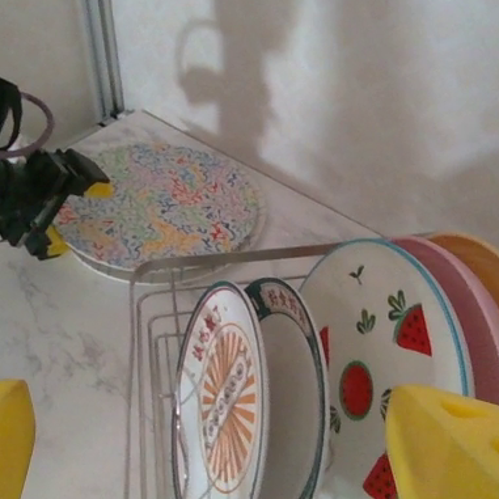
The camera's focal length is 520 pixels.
Input: To reach the small white sunburst-centred plate seen at x=220, y=394, which way would the white fruit-motif plate seen at x=377, y=337 need to slide across the image, right or left?
a) left
b) right
Output: a) left
Input: Is 40 centimeters forward too far, in the sense that the gripper's fingertips would go past the white fruit-motif plate seen at x=377, y=337?
a) Yes
b) No
Output: a) Yes
